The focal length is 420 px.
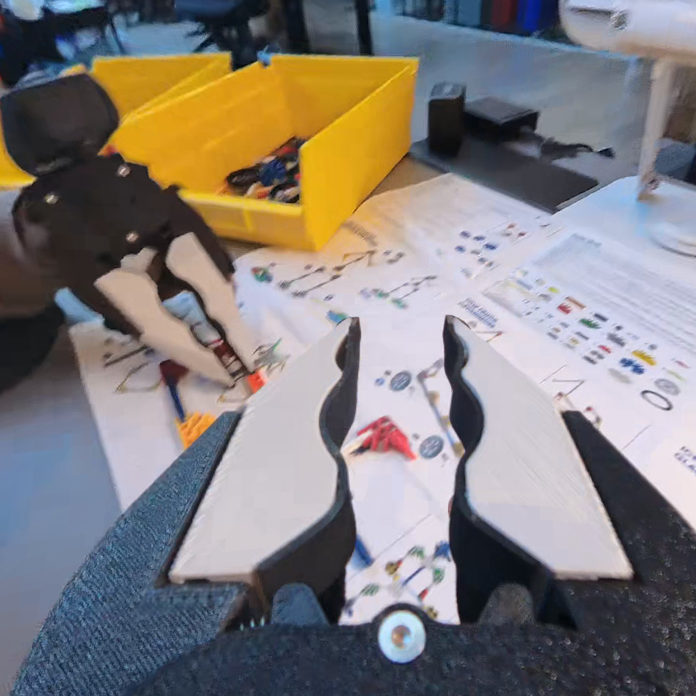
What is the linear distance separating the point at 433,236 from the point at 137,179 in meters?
0.251

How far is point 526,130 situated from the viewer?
1.831 ft

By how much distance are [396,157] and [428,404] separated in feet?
1.281

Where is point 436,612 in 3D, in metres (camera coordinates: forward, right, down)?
(0.189, 0.043, 0.126)

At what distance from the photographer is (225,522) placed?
72 mm

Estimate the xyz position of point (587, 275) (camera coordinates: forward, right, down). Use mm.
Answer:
(340, 209, -62)

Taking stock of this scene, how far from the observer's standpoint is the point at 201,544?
69 mm

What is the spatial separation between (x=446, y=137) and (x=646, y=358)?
0.428 meters

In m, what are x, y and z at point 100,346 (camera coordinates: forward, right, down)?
(0.375, -0.197, 0.000)

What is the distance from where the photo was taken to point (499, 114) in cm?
56.9

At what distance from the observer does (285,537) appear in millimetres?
68

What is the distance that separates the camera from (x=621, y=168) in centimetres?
47.5

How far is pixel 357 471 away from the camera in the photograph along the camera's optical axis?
251mm

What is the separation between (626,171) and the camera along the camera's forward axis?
467 millimetres

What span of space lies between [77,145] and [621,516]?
26.4 centimetres

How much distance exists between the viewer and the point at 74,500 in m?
0.273
